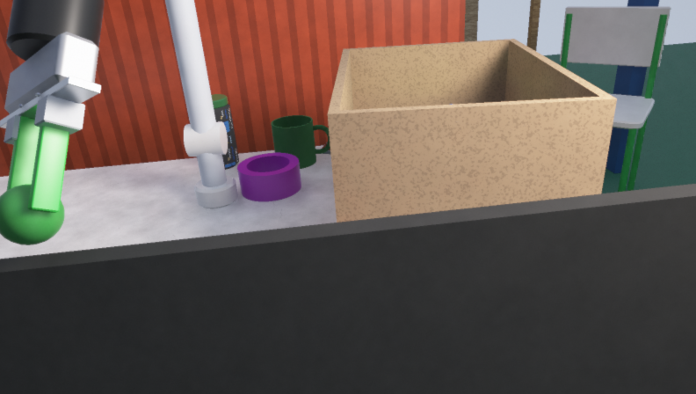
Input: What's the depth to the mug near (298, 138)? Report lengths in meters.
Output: ~0.958 m
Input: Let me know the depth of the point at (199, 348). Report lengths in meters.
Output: ~0.408 m
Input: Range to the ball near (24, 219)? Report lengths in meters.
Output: ~0.337 m
